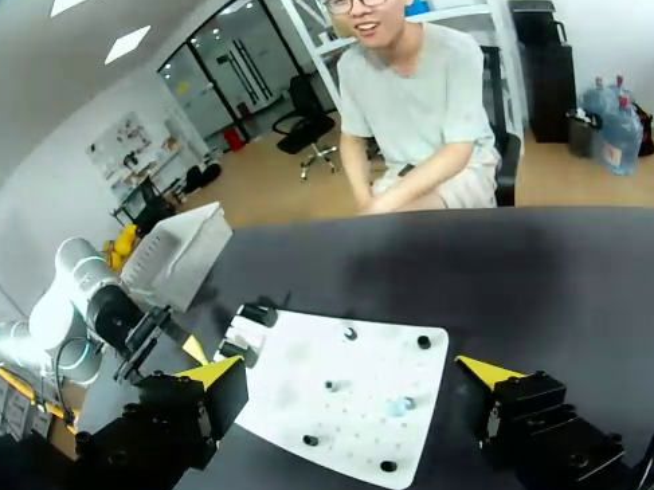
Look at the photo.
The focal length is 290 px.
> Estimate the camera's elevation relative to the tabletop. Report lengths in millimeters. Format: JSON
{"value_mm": 260}
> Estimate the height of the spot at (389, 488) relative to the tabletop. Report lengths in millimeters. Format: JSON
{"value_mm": 0}
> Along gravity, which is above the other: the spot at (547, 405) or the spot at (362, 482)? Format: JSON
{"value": "spot at (547, 405)"}
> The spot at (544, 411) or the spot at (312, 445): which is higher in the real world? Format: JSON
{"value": "spot at (544, 411)"}
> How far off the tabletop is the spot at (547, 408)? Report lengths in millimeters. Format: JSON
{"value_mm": 162}
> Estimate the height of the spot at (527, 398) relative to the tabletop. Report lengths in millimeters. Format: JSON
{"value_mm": 170}
